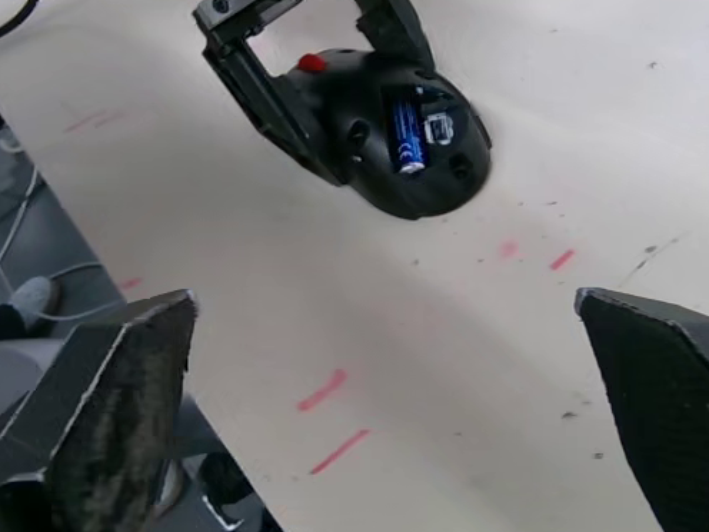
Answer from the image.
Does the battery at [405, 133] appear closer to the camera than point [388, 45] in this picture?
yes
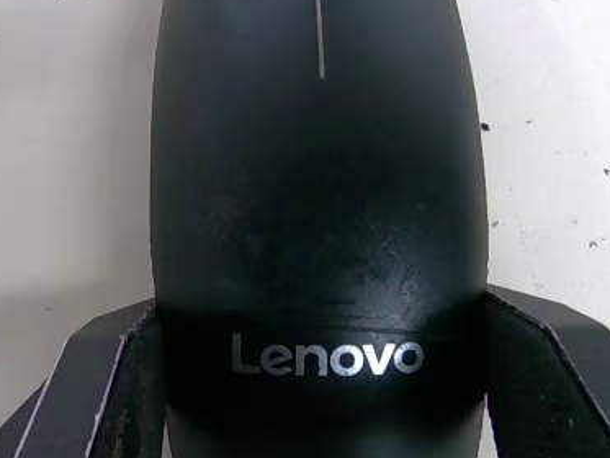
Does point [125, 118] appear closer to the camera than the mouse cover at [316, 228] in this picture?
no
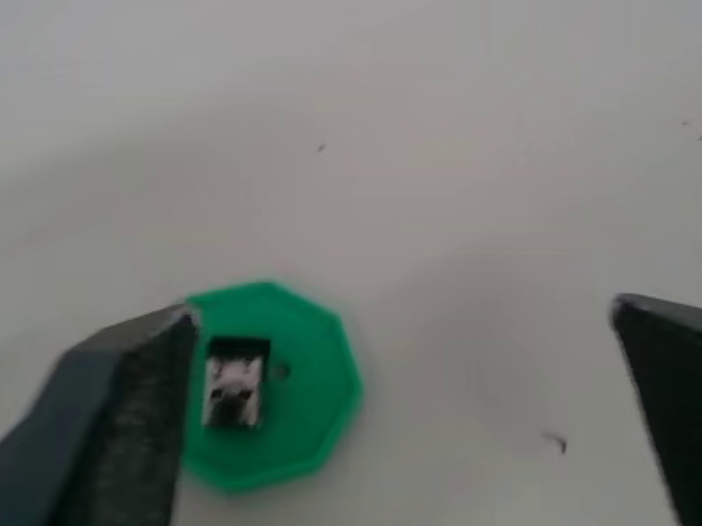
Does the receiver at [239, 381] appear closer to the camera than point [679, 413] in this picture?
no
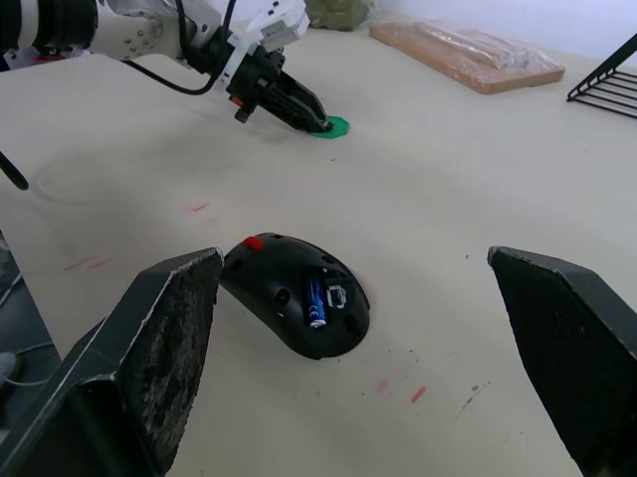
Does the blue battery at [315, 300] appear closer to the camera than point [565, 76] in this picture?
yes
